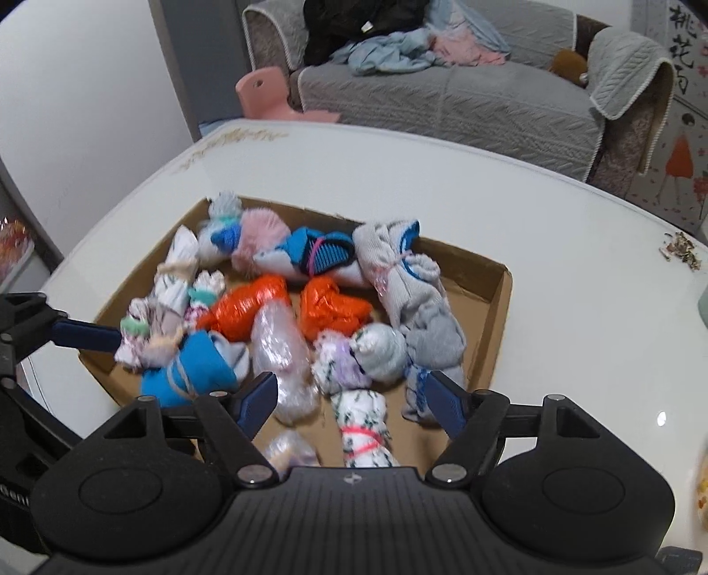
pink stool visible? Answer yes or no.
Yes
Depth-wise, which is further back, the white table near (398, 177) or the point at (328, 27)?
The point at (328, 27)
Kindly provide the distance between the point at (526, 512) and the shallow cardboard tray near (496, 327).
14.7 centimetres
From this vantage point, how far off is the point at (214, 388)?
18.6 centimetres
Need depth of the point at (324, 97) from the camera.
89.1 centimetres
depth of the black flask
Not in view
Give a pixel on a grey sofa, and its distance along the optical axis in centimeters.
(443, 97), 77.0 centimetres
